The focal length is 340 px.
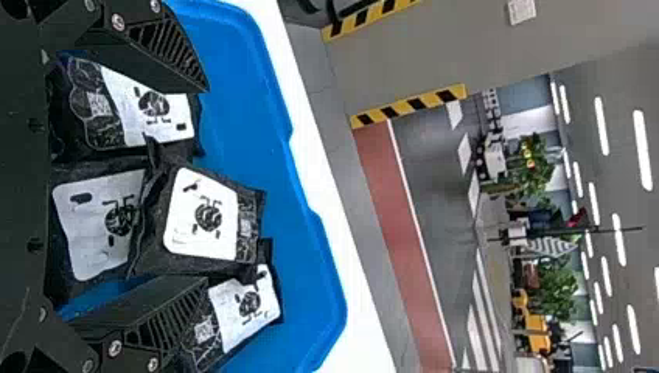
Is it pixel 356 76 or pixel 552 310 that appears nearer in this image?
pixel 356 76

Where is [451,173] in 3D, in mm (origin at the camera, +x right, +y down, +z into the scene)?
(2025, -199, 5597)

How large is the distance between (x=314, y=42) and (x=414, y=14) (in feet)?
2.122

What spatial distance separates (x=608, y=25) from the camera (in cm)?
165.8

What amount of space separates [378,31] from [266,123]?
208.4 cm

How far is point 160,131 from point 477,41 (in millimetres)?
2091

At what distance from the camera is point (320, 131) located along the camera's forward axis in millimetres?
2066

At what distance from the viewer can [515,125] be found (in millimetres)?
12331

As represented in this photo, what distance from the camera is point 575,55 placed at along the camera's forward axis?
1.747 meters

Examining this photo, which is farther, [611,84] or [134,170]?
[611,84]

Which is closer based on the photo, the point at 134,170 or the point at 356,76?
the point at 134,170

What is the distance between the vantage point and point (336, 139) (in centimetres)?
221.9

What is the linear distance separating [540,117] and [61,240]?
14.268m

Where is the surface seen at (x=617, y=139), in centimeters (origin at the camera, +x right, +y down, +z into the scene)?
(537.5, -86.3, 621.8)

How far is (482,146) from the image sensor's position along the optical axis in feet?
31.469

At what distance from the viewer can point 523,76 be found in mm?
1877

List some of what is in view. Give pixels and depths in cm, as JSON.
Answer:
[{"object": "slanted packet", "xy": [202, 213], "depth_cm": 23.5}]

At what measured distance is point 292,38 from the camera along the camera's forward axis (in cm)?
198.8
